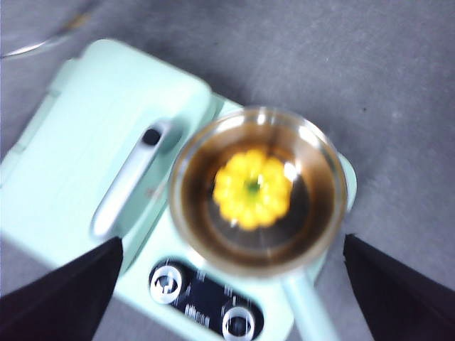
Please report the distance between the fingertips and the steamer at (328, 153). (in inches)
Approximately 6.6 in.
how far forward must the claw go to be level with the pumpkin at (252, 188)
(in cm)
Approximately 17.5 cm.
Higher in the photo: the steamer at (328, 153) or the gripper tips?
The steamer at (328, 153).
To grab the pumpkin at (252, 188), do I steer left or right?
Right.
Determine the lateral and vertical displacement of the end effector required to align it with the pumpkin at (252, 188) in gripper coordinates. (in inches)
Right: 0.7 in, then down: 2.2 in.
